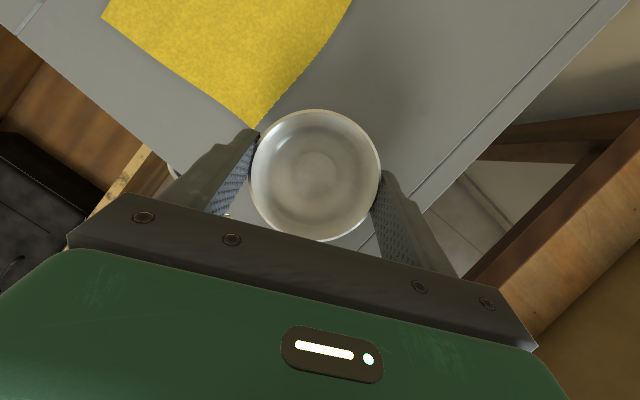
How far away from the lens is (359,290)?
0.218ft

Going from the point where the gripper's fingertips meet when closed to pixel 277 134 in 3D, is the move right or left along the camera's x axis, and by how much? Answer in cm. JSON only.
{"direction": "left", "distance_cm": 2.3}

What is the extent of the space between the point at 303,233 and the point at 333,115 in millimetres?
73

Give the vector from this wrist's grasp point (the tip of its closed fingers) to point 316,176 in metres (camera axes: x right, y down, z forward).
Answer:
(0.000, 0.006, 0.003)

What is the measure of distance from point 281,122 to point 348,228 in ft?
0.246

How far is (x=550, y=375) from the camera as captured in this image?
61 mm

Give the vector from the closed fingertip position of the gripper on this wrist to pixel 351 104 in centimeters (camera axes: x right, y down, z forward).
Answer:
(2.9, -6.0, 5.5)

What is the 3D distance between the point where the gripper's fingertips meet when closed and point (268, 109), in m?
0.083

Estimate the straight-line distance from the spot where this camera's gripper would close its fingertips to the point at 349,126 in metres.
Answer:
0.036

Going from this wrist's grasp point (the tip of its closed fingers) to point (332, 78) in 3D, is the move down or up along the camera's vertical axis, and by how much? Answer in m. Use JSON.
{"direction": "up", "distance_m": 0.081}

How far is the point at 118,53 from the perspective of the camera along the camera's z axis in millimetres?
217

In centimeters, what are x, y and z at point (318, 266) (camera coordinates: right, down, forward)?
(0.0, 1.7, 6.9)

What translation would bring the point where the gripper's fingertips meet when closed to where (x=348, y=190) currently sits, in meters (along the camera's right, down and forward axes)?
(0.022, 0.015, 0.003)

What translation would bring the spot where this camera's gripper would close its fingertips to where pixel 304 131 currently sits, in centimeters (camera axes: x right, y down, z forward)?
(-0.8, -2.2, -0.8)

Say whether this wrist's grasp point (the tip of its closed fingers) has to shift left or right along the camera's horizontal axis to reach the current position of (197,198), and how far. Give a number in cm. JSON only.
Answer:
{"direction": "left", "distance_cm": 3.9}

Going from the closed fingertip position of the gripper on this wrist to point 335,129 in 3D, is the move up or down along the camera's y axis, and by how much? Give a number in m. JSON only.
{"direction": "up", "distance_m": 0.022}

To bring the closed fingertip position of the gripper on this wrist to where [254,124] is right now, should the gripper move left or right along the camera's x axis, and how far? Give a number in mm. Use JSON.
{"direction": "left", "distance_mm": 53}

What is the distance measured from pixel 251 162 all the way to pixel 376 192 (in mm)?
77

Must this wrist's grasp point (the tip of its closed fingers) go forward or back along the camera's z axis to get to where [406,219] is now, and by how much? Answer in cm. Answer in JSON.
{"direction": "back", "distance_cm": 5.2}

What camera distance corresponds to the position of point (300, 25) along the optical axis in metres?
0.224
